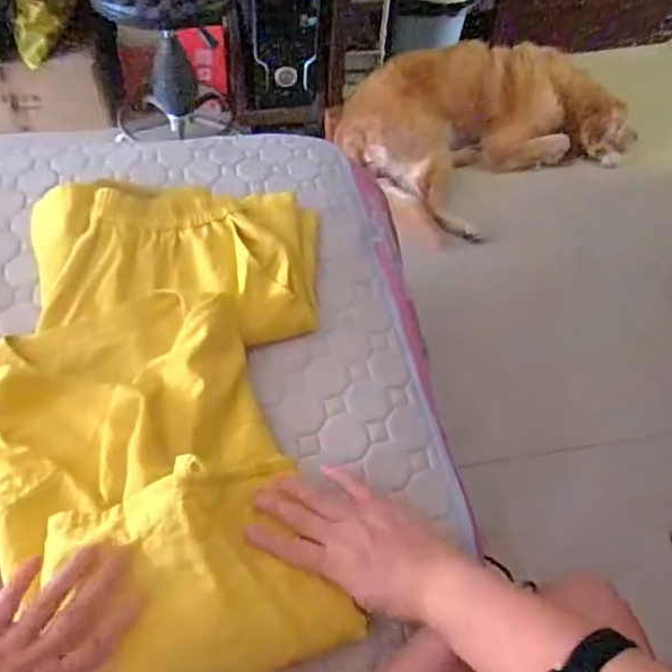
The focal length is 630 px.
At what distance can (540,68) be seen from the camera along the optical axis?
66.84 inches

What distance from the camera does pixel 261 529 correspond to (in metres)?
0.514

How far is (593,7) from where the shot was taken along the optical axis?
1.875m

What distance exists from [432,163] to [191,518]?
52.77 inches

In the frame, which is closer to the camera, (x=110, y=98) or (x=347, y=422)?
(x=347, y=422)

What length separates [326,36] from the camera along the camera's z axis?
1551 mm

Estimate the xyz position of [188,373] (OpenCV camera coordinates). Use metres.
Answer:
(-0.142, 0.035, 0.602)

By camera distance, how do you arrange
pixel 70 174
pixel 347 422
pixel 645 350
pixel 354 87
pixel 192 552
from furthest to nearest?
pixel 354 87 → pixel 645 350 → pixel 70 174 → pixel 347 422 → pixel 192 552

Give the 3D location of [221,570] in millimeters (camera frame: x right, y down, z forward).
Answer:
(-87, 178, 486)

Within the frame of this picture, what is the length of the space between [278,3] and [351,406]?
4.006 ft

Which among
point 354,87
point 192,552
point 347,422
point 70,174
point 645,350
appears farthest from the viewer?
point 354,87

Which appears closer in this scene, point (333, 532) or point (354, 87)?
point (333, 532)

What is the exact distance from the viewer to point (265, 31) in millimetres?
1538

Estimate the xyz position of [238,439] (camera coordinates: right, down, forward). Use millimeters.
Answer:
(-92, 98, 597)

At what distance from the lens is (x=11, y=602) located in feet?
1.455

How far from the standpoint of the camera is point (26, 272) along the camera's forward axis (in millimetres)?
717

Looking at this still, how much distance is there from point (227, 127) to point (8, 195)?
1031mm

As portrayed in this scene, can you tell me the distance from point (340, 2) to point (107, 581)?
1.429 m

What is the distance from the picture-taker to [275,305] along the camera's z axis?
26.11 inches

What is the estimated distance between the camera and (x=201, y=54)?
1.575 meters

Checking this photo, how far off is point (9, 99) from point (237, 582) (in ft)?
5.150

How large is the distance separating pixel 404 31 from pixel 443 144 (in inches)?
24.09

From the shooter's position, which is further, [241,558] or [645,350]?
[645,350]
